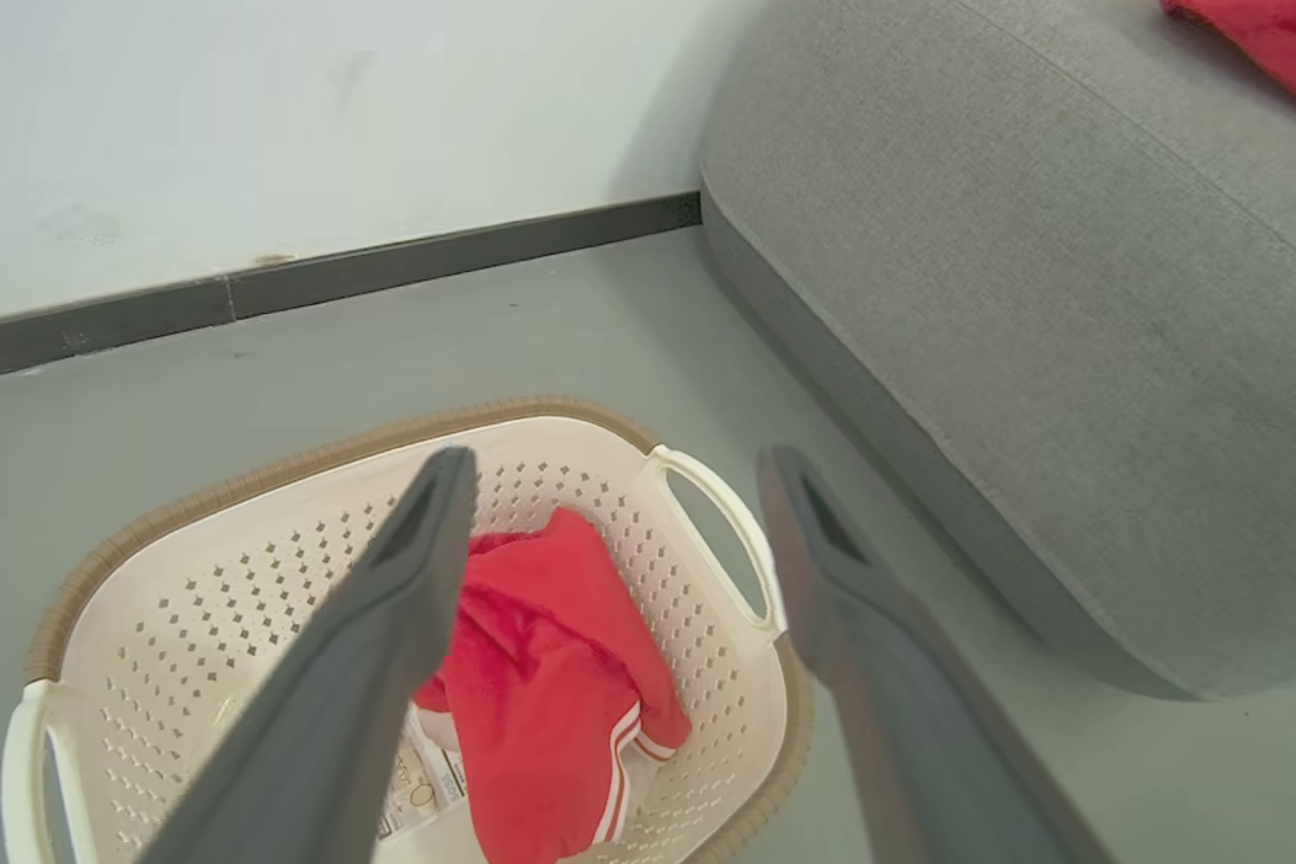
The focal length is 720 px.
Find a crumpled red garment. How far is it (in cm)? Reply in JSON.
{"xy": [546, 694], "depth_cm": 34.2}
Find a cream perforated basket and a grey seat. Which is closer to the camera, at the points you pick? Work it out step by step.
Cream perforated basket: at (181, 576), depth ≈ 31.4 cm
Grey seat: at (1097, 288), depth ≈ 37.8 cm
Compare the depths: 31.4 < 37.8
Closer to the camera: cream perforated basket
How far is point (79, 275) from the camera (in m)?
0.466
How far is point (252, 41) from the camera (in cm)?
40.8
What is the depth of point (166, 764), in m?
0.324
